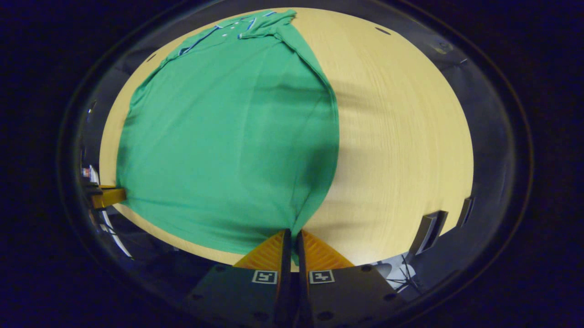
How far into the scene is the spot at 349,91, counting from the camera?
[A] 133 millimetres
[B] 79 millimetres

A

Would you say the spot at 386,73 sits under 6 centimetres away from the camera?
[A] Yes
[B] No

B

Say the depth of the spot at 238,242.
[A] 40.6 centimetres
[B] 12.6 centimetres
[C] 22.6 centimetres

B

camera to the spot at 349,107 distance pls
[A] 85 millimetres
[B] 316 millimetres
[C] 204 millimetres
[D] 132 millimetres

D

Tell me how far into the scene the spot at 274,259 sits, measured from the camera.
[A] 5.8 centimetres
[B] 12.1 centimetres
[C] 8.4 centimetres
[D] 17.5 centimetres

C

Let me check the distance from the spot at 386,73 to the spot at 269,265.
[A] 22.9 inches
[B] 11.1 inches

B

